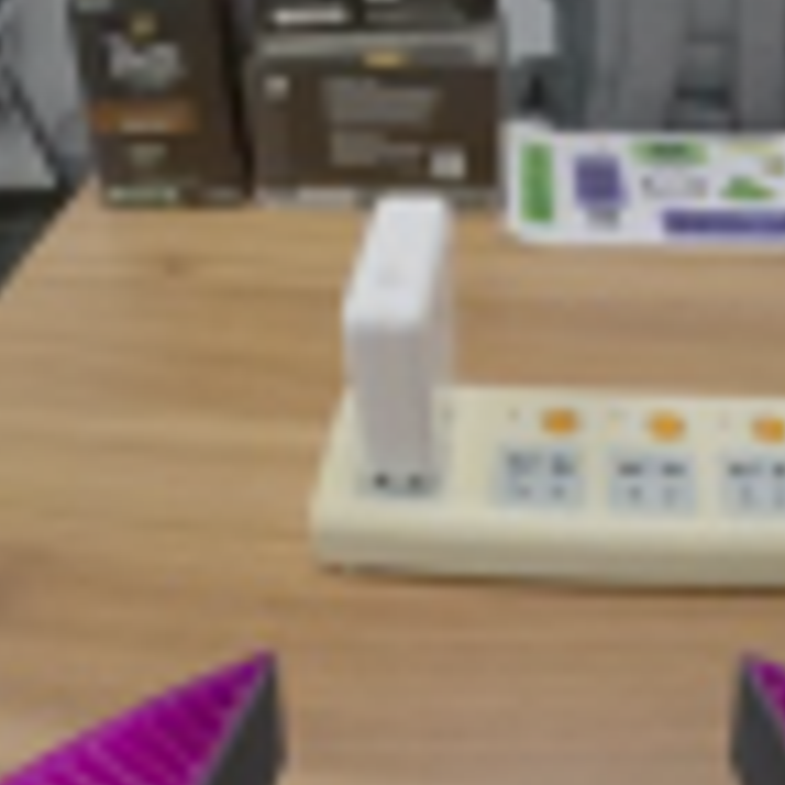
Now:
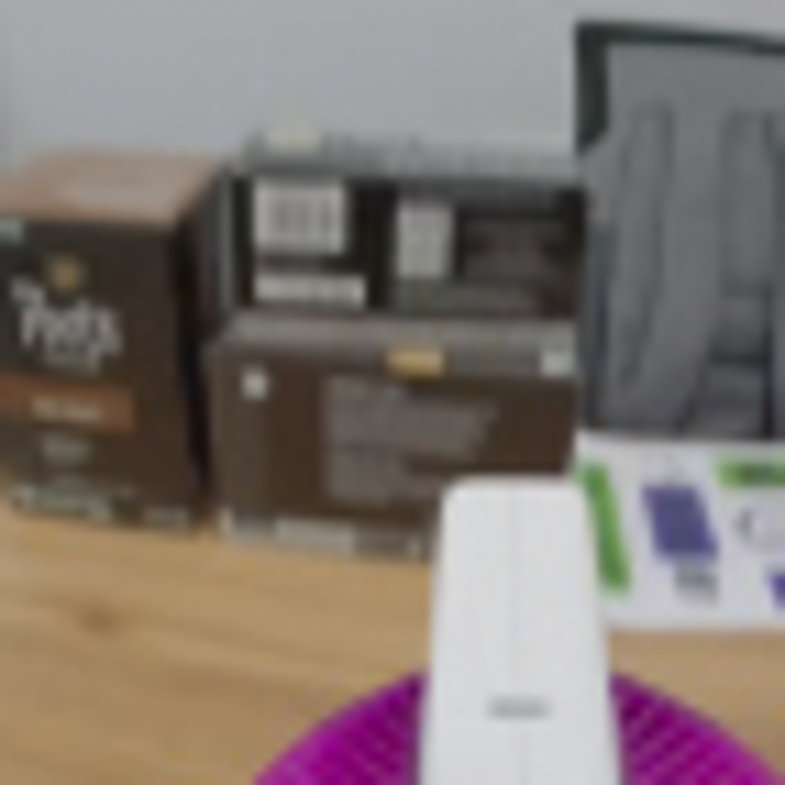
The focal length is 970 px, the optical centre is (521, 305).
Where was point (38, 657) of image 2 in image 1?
[130, 292]
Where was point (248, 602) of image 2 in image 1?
[279, 243]
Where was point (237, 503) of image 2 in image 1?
[269, 177]
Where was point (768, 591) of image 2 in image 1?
[659, 223]
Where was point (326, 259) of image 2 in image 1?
out of view
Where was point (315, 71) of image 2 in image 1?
out of view
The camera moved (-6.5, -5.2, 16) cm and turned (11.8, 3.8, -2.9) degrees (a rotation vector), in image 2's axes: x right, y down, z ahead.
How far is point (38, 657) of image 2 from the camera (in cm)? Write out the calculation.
Match in image 1: (130, 292)
Lens distortion: too large to triangulate
Depth ~ 31.8 cm
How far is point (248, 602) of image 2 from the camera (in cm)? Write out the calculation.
Match in image 1: (279, 243)
Lens distortion: too large to triangulate
Depth ~ 36.4 cm
